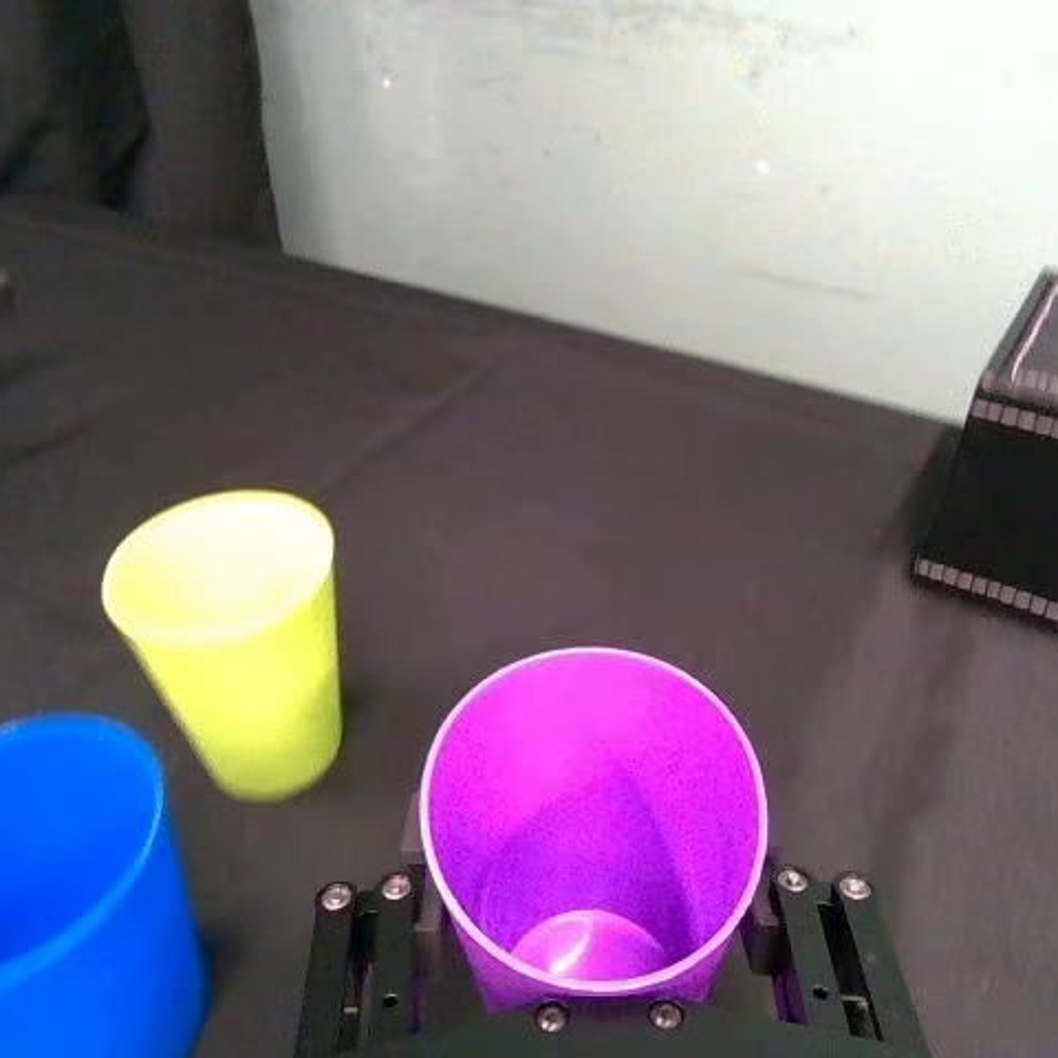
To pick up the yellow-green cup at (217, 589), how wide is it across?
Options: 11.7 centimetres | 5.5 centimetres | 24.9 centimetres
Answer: 5.5 centimetres
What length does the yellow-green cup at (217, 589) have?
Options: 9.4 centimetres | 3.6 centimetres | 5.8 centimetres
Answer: 9.4 centimetres
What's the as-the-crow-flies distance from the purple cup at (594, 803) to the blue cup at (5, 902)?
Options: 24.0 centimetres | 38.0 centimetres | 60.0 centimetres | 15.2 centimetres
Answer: 15.2 centimetres
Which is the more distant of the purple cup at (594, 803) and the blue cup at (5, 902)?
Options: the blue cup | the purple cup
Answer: the blue cup
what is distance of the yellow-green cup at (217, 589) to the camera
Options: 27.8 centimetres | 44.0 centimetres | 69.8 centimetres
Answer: 27.8 centimetres
